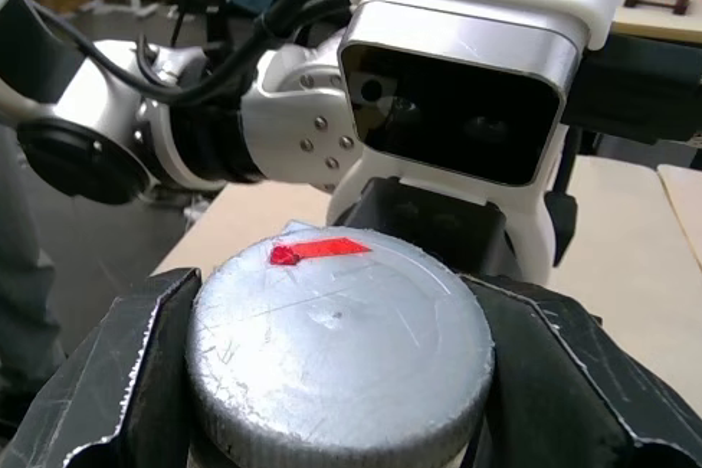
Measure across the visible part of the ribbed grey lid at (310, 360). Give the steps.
Real size ~ 4.2 cm
Endpoints: (187, 360), (492, 360)
Size in the image = 492 - 187 = 305 px
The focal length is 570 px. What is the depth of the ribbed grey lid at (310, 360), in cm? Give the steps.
Distance = focal length * real size / size in the image = 570 * 4.2 / 305 = 7.8 cm
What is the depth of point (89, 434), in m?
0.06
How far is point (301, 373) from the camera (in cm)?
7.6
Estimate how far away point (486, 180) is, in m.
0.13
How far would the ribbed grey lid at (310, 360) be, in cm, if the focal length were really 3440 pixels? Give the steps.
Distance = focal length * real size / size in the image = 3440 * 4.2 / 305 = 47.4 cm
